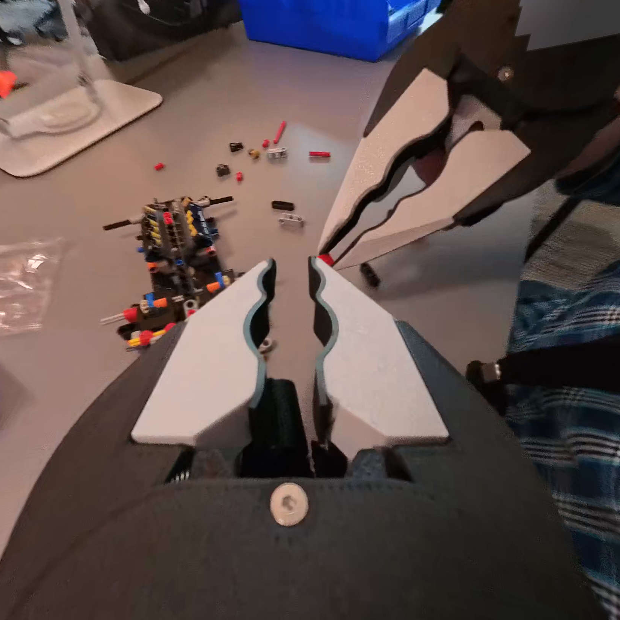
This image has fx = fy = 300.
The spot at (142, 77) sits 0.47 m from the camera.
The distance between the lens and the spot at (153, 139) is 0.37 m.
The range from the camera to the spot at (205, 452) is 0.06 m.
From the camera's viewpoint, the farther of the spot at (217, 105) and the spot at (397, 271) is the spot at (217, 105).
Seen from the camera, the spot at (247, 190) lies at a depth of 0.31 m.
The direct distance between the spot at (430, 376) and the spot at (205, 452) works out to 0.06 m.
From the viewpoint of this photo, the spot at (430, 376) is 0.08 m away.
